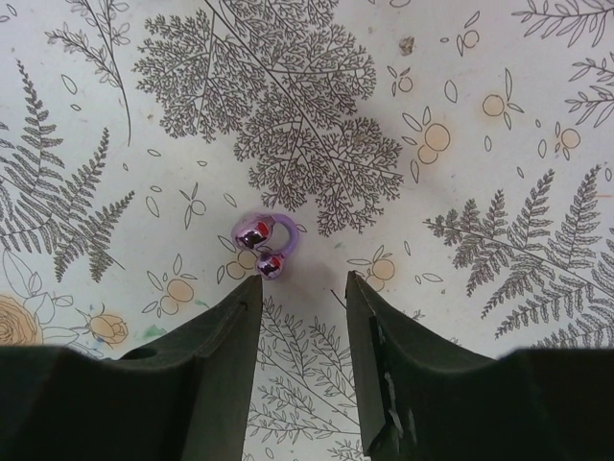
Would the gripper still be short of the glossy purple earbud at (x=252, y=230) after advancing 6 cm in the direction it points? True or false?
=> False
Sideways adjustment for the glossy purple earbud at (x=252, y=230)?
=> Left by 2.2 cm
